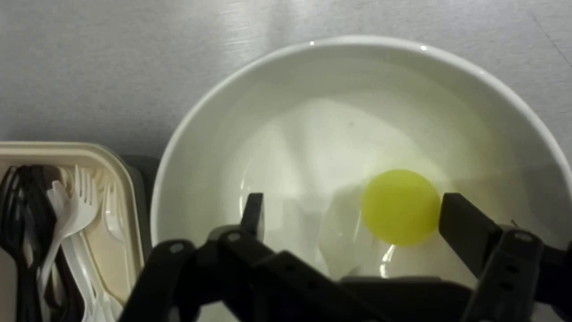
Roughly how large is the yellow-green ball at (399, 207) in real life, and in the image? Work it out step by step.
Real span ~ 3.7 cm
Edge pixels: (362, 203), (439, 212)
Span in pixels = sqrt((439 - 362)**2 + (212 - 203)**2) = 78 px
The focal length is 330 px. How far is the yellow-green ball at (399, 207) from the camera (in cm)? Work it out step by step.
Distance from the camera = focal length * real span / span in pixels = 330 * 3.7 / 78 = 15.7 cm
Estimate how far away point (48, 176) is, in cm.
23.7
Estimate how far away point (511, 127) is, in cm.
12.3
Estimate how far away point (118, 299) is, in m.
0.25
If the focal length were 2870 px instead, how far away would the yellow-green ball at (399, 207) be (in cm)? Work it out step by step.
Distance from the camera = focal length * real span / span in pixels = 2870 * 3.7 / 78 = 136.1 cm
